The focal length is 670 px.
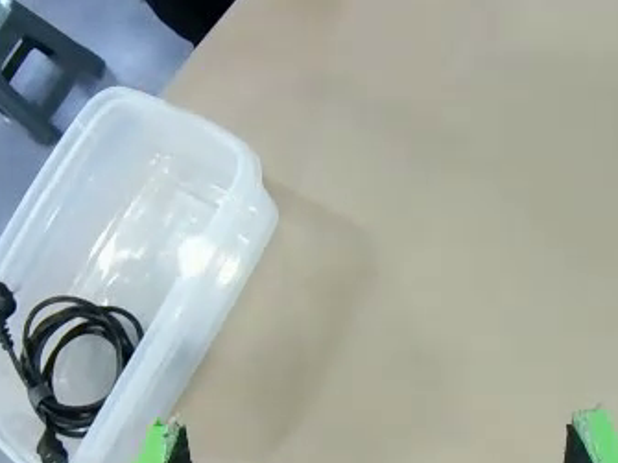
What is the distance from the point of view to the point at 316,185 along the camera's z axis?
0.633 meters

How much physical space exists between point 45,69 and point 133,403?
6.498ft

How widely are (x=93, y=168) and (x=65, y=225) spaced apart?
63 millimetres

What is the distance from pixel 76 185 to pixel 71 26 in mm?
1892

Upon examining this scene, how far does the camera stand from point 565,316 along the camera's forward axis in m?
0.511

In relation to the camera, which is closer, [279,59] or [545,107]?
[545,107]

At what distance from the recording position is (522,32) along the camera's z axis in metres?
0.613

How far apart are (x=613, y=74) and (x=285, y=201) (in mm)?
334

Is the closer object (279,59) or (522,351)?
(522,351)

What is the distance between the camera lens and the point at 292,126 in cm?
66.6

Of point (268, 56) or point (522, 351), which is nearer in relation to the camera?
point (522, 351)

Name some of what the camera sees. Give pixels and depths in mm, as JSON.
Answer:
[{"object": "bin", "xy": [78, 347], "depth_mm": 644}]

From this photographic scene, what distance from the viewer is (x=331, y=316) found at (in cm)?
58.2

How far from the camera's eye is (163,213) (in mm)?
672

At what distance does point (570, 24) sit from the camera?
0.598 m

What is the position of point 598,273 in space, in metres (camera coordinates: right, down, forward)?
(0.237, 0.034, 0.512)

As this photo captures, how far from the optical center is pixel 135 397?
0.518m

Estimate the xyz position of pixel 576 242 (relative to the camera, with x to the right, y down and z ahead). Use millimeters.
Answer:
(222, 8, 527)
